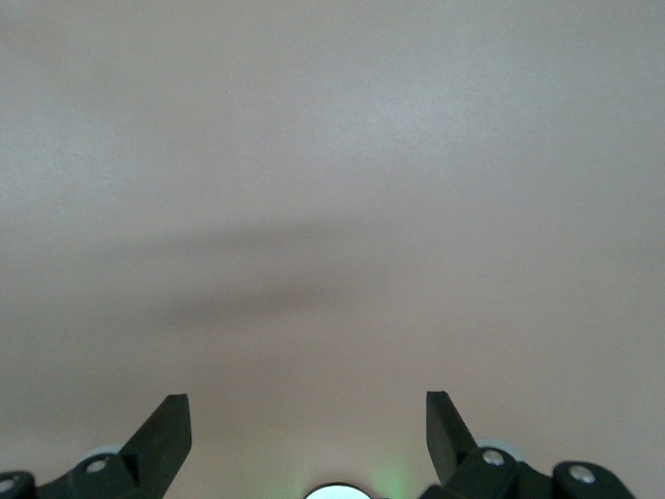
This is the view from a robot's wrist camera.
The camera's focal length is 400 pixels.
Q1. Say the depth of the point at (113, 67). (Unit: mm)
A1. about 575 mm

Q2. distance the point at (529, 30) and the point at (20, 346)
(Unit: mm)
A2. about 927 mm

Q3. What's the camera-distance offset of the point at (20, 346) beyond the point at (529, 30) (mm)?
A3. about 119 mm

